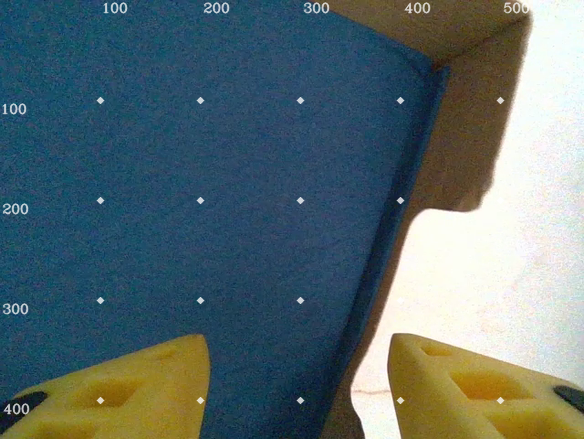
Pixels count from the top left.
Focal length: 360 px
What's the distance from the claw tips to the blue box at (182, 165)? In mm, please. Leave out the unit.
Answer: 82
